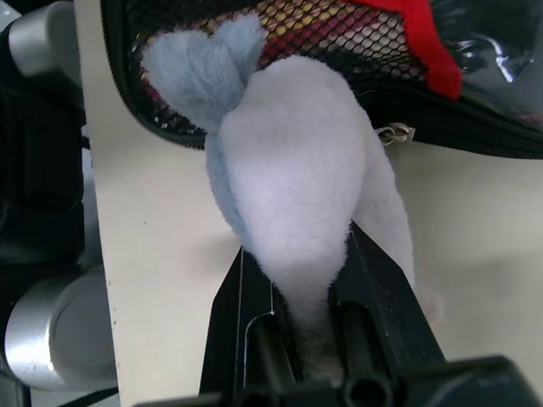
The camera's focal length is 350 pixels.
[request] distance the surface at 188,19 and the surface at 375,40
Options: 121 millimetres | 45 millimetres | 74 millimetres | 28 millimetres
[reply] 74 millimetres
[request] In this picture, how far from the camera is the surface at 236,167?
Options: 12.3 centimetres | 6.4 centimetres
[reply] 6.4 centimetres
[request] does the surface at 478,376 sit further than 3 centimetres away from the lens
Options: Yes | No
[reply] Yes
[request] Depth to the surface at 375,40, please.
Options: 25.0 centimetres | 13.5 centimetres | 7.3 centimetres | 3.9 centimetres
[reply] 13.5 centimetres
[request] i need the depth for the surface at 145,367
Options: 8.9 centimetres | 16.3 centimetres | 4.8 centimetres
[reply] 16.3 centimetres
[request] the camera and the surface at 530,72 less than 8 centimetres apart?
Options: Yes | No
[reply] No
